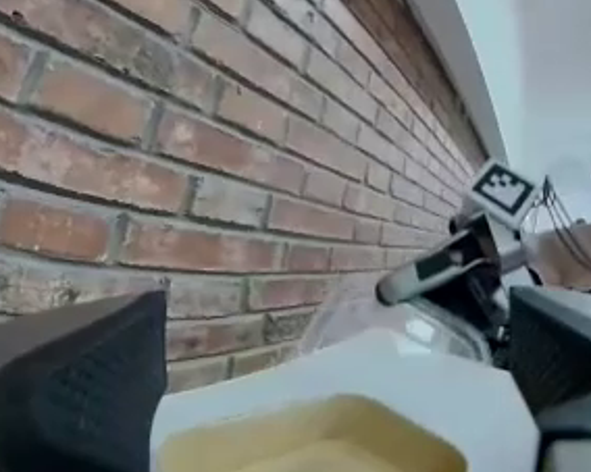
Looking through the camera, the spot at (x=336, y=82) is about 19.1 in away.
Of the spot at (x=190, y=171) and the spot at (x=304, y=80), the one in front from the camera's view is the spot at (x=190, y=171).
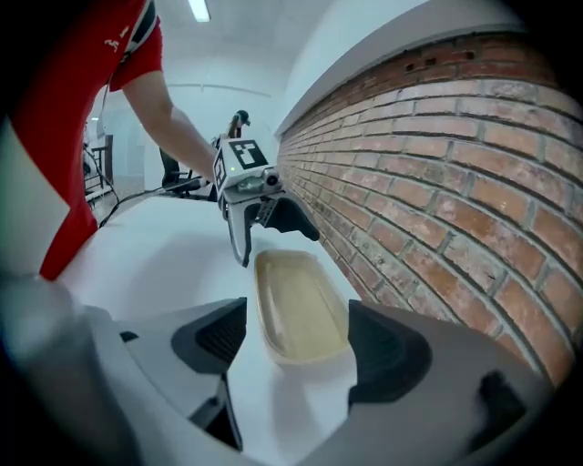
Looking through the camera, the spot at (x=220, y=260) is about 10.2 in away.
Of the spot at (x=210, y=238) and the spot at (x=199, y=187), the one in front from the camera's view is the spot at (x=210, y=238).
